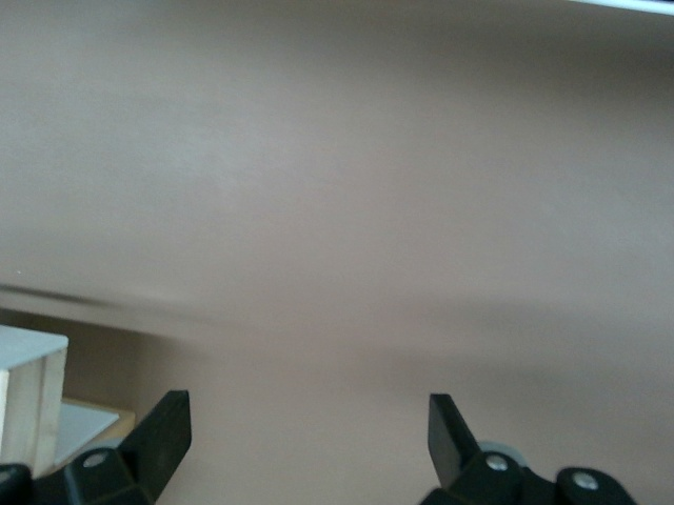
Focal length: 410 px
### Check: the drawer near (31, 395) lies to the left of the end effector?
yes

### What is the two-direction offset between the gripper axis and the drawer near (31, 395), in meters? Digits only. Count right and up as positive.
-0.252, -0.082

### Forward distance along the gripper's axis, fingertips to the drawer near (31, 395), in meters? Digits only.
0.177

